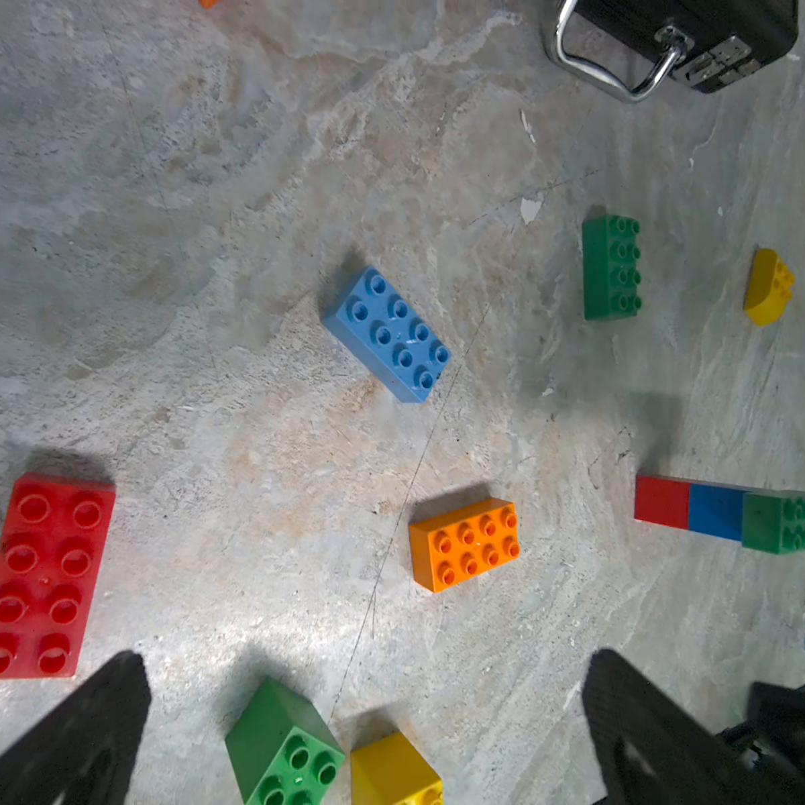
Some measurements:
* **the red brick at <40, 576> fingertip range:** 0.130 meters
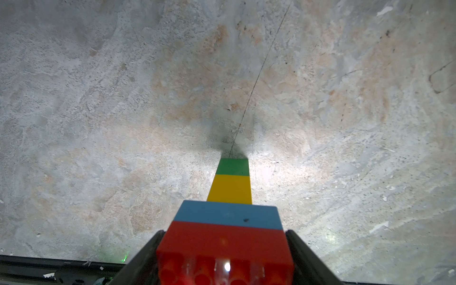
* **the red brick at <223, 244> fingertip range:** 0.020 meters
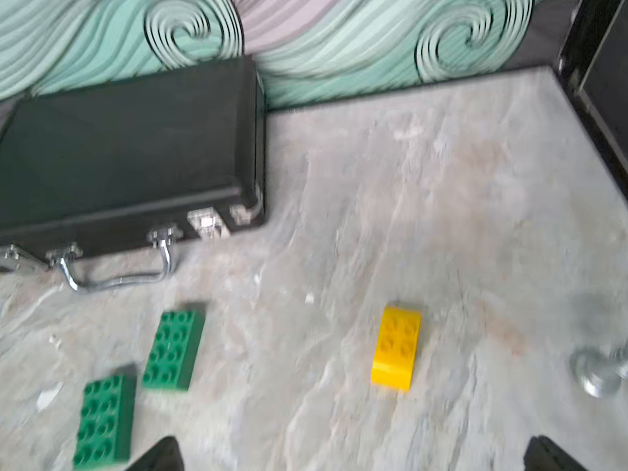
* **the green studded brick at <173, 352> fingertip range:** 0.252 meters
